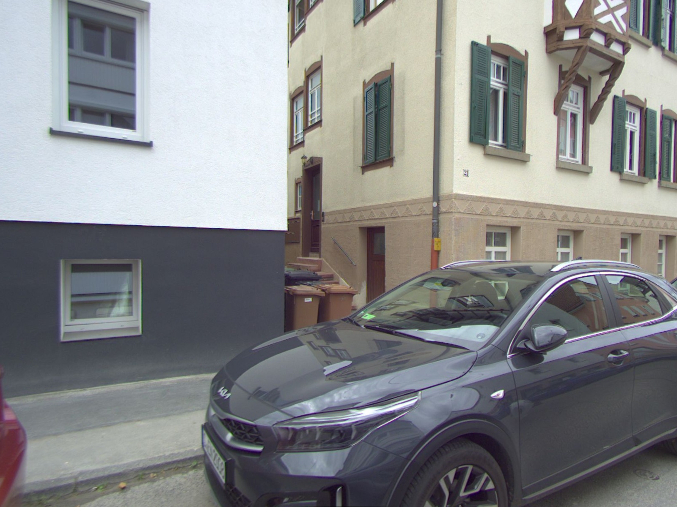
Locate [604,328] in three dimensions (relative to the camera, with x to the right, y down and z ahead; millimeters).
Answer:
(1756, 472, 2712)

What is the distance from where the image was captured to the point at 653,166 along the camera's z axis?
1049 cm

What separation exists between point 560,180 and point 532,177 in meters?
0.92

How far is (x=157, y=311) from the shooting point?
4580mm

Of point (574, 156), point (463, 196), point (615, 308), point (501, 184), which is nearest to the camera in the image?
point (615, 308)

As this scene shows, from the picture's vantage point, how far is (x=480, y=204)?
7.28 metres

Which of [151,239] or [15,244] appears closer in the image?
[15,244]

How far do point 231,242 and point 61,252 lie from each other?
1.68 m

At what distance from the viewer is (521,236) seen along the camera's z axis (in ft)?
25.9

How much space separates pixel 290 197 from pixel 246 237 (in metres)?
7.82

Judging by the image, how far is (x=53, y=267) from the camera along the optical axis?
4320 mm

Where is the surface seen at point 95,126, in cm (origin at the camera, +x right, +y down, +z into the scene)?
(-251, -127, 438)

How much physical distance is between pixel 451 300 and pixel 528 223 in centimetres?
487

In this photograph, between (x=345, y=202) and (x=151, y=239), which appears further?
(x=345, y=202)

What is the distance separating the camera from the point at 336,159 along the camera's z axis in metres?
10.3

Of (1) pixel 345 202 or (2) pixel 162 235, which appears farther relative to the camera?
(1) pixel 345 202

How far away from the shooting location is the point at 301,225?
1215 cm

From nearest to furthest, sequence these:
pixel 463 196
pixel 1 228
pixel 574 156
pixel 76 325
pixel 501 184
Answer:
pixel 1 228
pixel 76 325
pixel 463 196
pixel 501 184
pixel 574 156

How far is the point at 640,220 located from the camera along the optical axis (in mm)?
10210

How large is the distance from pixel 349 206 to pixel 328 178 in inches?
51.7

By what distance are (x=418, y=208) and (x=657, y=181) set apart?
7356mm

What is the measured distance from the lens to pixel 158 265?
4529 millimetres

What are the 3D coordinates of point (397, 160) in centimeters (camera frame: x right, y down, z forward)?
(117, -175, 816)
